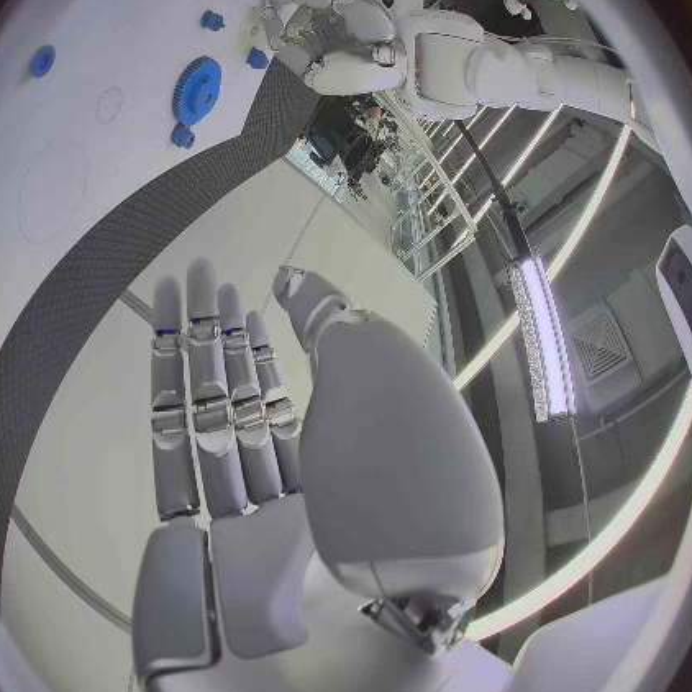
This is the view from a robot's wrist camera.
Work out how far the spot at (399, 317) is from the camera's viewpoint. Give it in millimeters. 1505 millimeters
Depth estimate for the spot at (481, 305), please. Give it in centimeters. 250.0 centimeters
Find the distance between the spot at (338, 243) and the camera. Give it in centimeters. 129.9 centimeters
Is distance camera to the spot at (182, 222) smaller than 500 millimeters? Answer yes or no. yes
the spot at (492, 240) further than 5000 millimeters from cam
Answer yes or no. no
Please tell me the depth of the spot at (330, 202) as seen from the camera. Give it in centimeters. 122.6 centimeters
